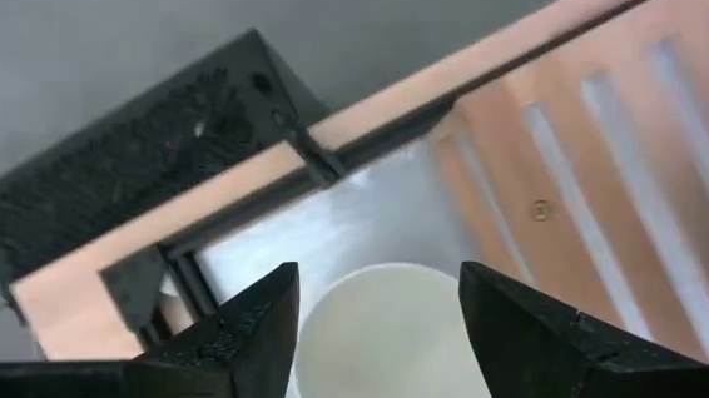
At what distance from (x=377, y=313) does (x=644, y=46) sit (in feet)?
0.85

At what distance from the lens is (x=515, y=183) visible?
172 mm

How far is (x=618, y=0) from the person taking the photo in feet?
1.07

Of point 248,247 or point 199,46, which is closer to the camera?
point 248,247

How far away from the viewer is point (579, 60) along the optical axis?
16.6 centimetres

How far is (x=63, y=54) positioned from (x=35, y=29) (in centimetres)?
12.0

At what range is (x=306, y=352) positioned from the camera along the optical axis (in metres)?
0.31

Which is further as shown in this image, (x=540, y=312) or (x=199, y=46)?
(x=199, y=46)

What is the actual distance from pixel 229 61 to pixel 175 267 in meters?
0.48

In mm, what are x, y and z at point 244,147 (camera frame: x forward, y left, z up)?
(723, 196, 93)

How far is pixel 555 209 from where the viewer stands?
169 millimetres

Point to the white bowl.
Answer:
[396, 351]

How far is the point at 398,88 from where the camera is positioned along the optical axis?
1.136 feet

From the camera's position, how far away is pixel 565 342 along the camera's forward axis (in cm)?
6.5

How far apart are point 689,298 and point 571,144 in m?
0.08

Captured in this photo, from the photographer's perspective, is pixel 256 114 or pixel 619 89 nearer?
pixel 619 89

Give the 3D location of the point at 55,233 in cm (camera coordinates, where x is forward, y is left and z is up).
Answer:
(77.9, 59.3, -6.8)

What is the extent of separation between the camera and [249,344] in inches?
2.57
